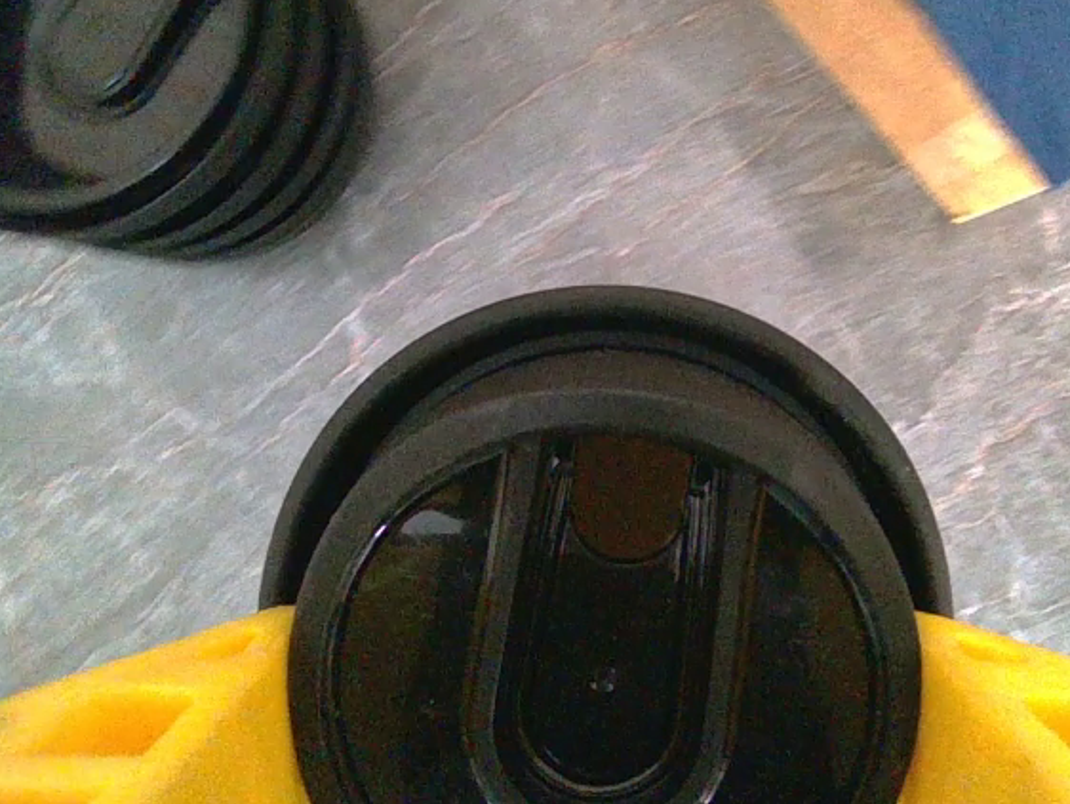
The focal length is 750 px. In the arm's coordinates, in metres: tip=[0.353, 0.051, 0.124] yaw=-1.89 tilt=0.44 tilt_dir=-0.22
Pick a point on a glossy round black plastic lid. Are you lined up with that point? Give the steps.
Glossy round black plastic lid: at (602, 587)
Going straight down, the gripper lands at: (612, 651)
Offset right in the picture: about -0.001 m
Offset up in the picture: about 0.010 m
Picture right, in the arm's axes = (cos(yaw), sin(yaw)) = (cos(-1.89), sin(-1.89)) = (-0.314, -0.949)
Picture up, in the arm's axes = (-sin(yaw), cos(yaw)) = (0.949, -0.314)
Move = offset right * picture right + offset up * picture up = -0.001 * (-0.314, -0.949) + 0.010 * (0.949, -0.314) = (0.010, -0.002) m
New position = tip + move = (0.353, 0.051) + (0.010, -0.002) = (0.363, 0.049) m
Distance to move = sqrt(0.010^2 + (-0.002)^2) = 0.010 m
Lined up (within 0.02 m)? 0.010 < 0.02, so yes
